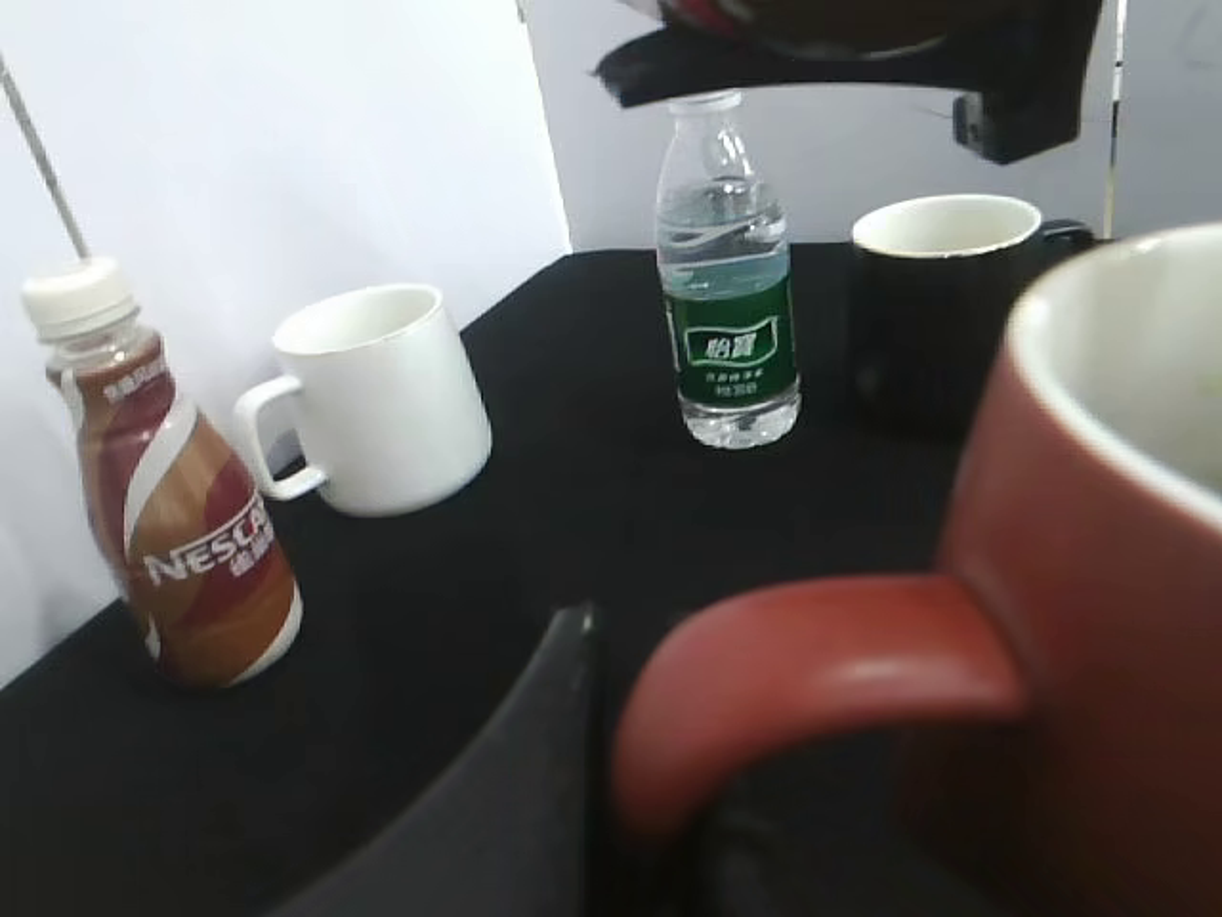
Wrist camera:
**Question:** For this image, determine the depth of the dark mug at 946,308. (in inches)
**Answer:** 16.3

**Question:** which is deeper the white mug at 373,400 or the Nescafe bottle
**Answer:** white mug

**Question:** Work out how long the Nescafe bottle is. (in inches)
**Answer:** 6.3

